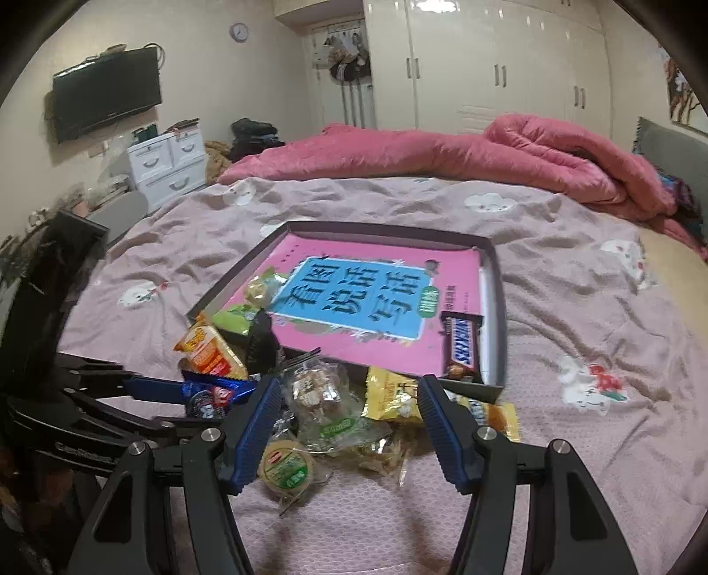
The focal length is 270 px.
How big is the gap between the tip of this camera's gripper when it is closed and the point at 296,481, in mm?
72

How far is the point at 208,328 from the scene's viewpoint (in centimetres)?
21.6

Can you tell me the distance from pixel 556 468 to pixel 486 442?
25 mm

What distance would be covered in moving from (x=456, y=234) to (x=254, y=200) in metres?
0.47

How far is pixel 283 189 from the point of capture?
53.2 cm

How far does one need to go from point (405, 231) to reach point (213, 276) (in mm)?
277

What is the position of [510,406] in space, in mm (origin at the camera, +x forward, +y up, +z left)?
(162, -69, -115)

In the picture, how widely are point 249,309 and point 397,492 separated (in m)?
0.22

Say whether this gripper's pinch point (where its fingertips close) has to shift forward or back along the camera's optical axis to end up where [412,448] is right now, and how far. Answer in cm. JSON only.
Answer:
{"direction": "forward", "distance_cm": 3.3}

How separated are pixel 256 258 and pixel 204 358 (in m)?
0.18

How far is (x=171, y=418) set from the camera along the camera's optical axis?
4.47 inches

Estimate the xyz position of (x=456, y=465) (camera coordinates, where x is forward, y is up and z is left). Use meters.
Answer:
(0.066, -0.046, -0.031)

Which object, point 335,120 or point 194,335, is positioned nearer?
point 194,335

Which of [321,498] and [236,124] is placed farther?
[236,124]

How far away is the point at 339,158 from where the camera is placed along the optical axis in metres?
0.68

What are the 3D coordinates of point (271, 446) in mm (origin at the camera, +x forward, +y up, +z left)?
(144, -83, 48)

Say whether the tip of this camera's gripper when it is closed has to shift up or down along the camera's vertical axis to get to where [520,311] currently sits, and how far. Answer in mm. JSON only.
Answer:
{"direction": "up", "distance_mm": 35}

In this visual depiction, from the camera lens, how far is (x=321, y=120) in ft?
9.25

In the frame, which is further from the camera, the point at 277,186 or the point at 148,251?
the point at 277,186

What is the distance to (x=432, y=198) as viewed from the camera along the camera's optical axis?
42.6 cm

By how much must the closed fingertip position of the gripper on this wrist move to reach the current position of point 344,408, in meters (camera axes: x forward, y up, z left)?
(0.019, -0.020, 0.005)

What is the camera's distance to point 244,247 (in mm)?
381

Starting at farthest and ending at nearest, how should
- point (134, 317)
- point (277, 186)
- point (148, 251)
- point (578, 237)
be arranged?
point (277, 186), point (148, 251), point (578, 237), point (134, 317)

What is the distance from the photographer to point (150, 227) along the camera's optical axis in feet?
1.56

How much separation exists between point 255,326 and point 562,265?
34.9 cm

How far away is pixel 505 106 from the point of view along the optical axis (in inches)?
63.06

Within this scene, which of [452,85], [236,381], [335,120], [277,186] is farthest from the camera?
[335,120]
